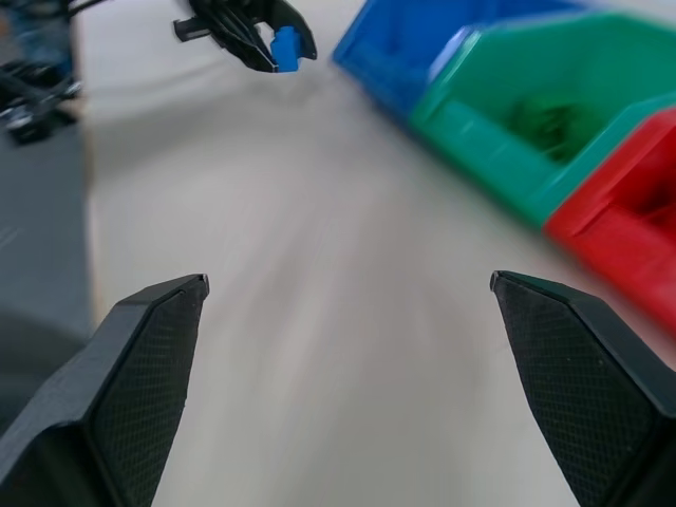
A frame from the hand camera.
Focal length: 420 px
In image pixels, stepping by dx = x of the small blue block at (285, 48) minus x of the green block at (533, 100) moves you which way, right or left?
Left.

Two claims: the small blue block at (285, 48) is to the left of the green block at (533, 100), or the small blue block at (285, 48) is to the right of the green block at (533, 100), from the camera's view. Which direction appears in the false claim: right or left?
Right.

